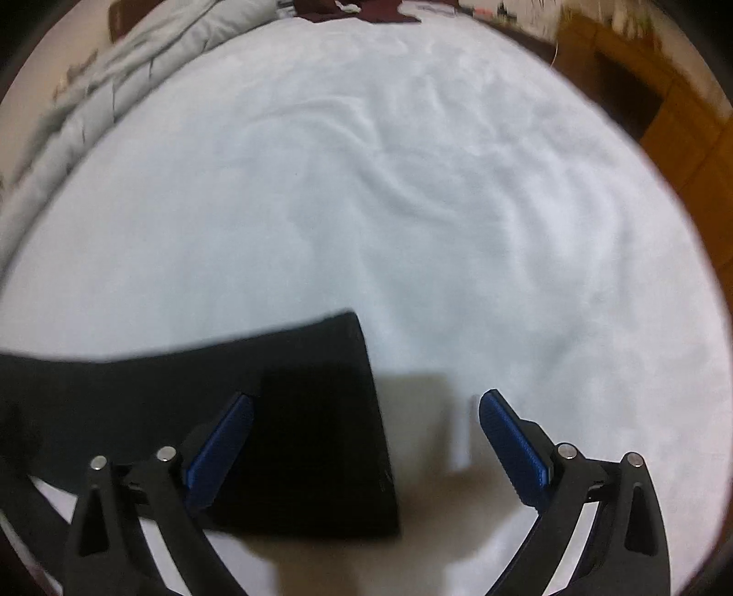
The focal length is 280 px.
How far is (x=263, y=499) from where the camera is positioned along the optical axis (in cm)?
11.5

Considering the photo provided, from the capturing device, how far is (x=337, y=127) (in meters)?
0.221

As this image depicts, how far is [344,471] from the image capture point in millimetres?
119

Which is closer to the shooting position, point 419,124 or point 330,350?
point 330,350

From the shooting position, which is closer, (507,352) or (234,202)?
(507,352)

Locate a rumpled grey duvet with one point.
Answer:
(91, 91)

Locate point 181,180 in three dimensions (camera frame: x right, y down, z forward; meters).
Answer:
(-0.192, -0.139, 0.227)

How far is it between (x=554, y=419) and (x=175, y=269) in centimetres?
26.6

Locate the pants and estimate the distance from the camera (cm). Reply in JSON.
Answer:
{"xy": [298, 413], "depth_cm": 13.1}

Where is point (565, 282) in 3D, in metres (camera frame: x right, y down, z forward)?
(0.124, -0.019, 0.142)

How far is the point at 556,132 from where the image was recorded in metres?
0.207

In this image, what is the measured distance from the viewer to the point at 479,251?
0.510 feet

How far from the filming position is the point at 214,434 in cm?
8.3

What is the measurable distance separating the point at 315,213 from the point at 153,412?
172mm

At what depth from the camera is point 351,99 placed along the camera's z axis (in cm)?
24.3

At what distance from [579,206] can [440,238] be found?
5.14 inches

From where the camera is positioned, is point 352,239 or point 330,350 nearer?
point 330,350

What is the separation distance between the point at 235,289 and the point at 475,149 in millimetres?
213

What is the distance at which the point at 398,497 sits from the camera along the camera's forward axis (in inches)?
4.43
